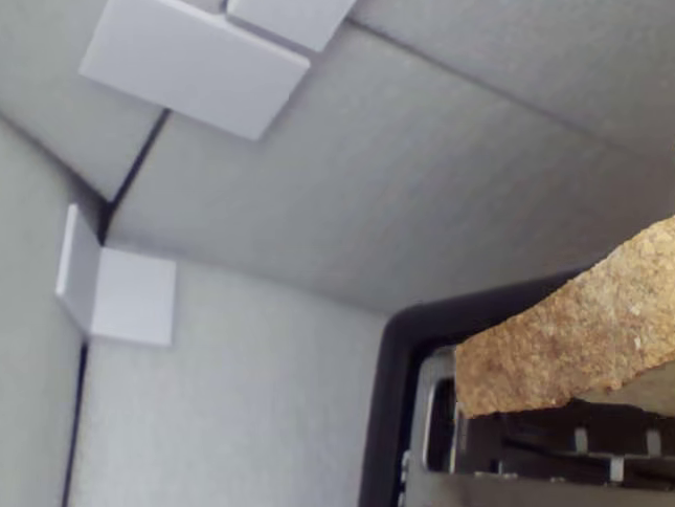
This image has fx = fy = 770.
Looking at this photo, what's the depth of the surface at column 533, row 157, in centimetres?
~48.0 cm
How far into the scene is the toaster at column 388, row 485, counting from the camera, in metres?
~0.430 m
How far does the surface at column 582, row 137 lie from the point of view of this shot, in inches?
~18.4 in
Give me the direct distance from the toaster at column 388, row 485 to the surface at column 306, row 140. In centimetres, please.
~20.9 cm
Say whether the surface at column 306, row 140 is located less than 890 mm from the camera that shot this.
yes
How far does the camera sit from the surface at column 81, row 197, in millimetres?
~509 mm
